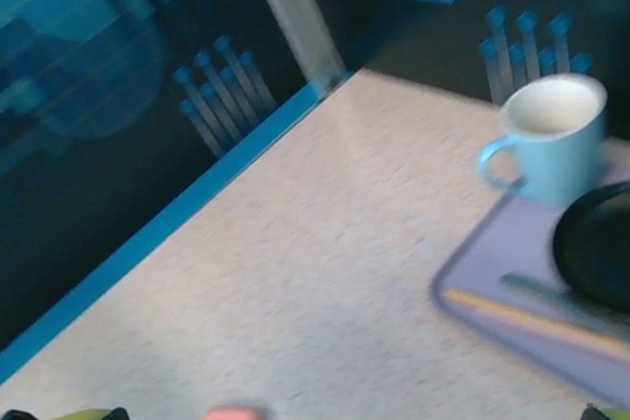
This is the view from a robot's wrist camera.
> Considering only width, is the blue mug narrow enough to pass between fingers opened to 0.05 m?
No
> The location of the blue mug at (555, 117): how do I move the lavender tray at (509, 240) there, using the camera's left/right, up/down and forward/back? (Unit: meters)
0.036 to the right, 0.114 up and 0.023 back
